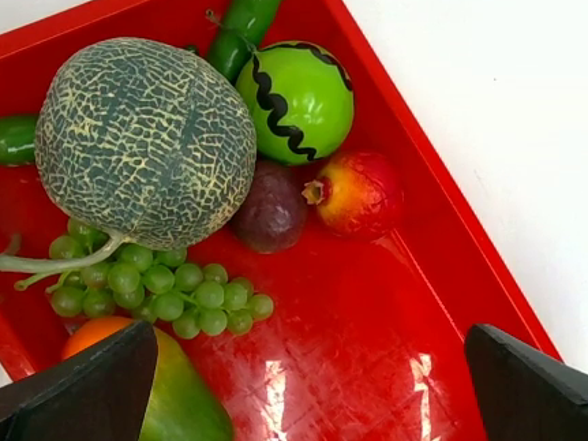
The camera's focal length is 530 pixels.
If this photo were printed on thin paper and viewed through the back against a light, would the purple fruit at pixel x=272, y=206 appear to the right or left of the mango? left
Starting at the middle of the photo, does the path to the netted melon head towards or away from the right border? away from
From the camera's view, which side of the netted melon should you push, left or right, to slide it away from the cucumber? right
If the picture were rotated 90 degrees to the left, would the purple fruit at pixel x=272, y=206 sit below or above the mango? above
